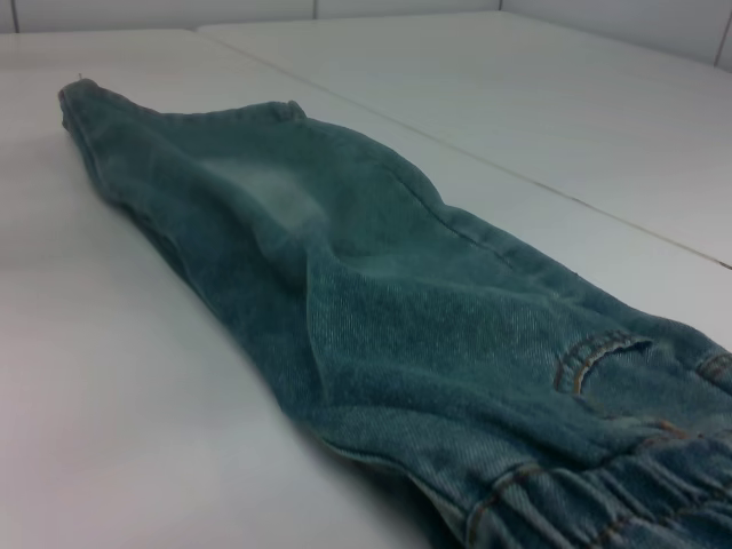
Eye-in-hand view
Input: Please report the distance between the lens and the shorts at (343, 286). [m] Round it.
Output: It's about 0.31 m away.
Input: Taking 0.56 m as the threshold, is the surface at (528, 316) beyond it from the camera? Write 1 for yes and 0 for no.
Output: 0
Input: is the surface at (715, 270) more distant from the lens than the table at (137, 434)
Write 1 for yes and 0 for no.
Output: 1
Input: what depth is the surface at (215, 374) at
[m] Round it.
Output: About 0.29 m from the camera.
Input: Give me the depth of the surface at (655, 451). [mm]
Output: Estimated at 248 mm.
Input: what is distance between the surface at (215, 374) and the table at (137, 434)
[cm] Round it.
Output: 4 cm or so.
